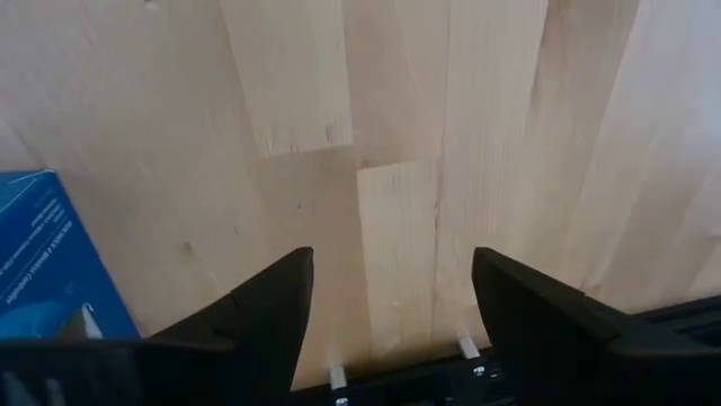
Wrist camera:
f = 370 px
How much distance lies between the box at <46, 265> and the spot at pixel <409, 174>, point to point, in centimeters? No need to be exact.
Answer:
17
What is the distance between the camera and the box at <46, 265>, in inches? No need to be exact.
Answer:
6
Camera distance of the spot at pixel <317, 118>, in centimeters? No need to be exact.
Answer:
17
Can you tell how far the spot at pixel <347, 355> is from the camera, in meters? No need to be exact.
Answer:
0.27
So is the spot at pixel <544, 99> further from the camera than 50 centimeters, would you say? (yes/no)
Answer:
No.
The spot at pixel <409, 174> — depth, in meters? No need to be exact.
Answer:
0.20
